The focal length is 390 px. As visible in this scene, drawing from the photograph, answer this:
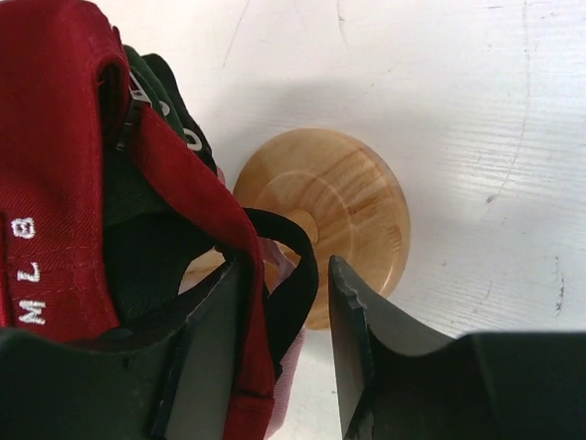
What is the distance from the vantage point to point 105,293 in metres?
0.127

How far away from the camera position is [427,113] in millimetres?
257

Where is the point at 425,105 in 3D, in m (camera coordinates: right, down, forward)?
(0.088, -0.076, 0.256)

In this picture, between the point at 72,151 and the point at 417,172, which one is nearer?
the point at 72,151

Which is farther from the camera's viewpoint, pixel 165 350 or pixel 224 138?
pixel 224 138

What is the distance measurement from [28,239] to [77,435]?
0.101 metres

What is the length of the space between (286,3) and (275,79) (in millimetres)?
59

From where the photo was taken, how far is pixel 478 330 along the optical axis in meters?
0.252

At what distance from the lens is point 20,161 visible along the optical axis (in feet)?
0.416

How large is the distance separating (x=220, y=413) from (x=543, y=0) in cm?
26.2

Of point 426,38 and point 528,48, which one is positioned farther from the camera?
point 426,38

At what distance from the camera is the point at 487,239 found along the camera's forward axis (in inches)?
9.57

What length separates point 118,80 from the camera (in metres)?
0.135

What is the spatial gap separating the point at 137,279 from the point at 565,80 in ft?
0.790

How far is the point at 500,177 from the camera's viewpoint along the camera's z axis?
0.772ft

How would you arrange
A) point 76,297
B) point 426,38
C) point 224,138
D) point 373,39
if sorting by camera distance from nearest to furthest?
1. point 76,297
2. point 426,38
3. point 373,39
4. point 224,138

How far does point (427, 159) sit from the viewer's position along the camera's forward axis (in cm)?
26.0

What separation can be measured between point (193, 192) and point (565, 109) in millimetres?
210

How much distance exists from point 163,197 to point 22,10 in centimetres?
7.6

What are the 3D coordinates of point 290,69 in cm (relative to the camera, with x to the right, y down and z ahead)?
(-0.2, -12.1, 31.4)

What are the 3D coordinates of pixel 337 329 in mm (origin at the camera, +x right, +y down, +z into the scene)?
(13, 32, 114)

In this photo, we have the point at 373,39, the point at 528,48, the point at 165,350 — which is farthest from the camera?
the point at 373,39

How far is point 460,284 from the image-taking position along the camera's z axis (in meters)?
0.255
